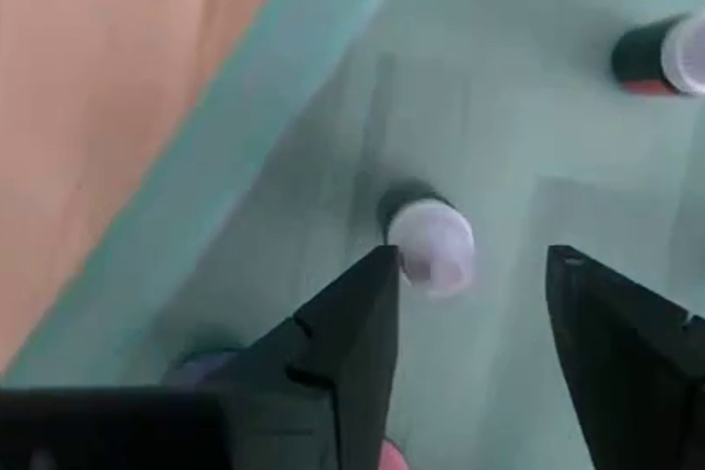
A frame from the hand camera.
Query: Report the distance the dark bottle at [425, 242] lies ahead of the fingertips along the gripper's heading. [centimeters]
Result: Looks like 1.2 cm.
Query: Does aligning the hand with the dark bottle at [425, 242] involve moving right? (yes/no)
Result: no
